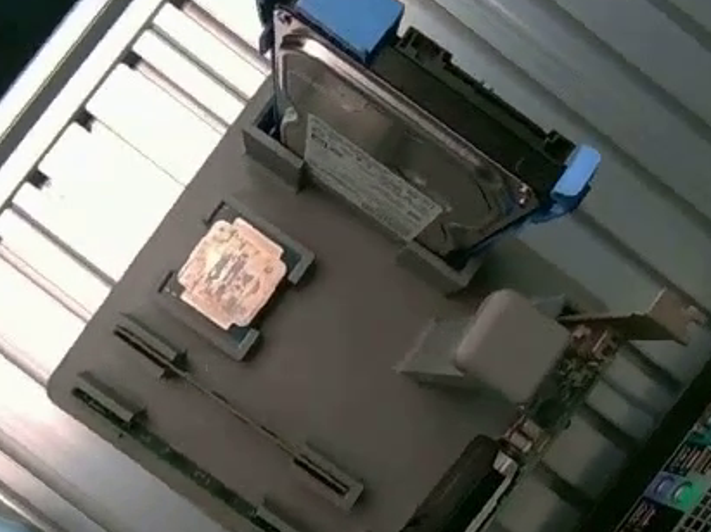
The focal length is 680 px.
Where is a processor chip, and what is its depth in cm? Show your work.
Position in the image: (225, 270)
Endpoints: (202, 315), (261, 232)
Size in pixels = √((261 − 202)² + (315 − 232)²) = 102 px
Physical size ≈ 5.0 cm
Distance = focal length × physical size ÷ size in pixels = 680 × 5.0 ÷ 102 = 33.3 cm
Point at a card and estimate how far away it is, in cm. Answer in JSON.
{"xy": [455, 494], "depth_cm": 28.8}
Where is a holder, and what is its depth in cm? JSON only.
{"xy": [343, 365], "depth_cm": 34.7}
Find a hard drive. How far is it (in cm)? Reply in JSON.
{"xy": [397, 173], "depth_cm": 24.9}
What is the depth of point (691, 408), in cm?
34.1
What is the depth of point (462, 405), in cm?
34.8
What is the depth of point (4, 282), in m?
0.35
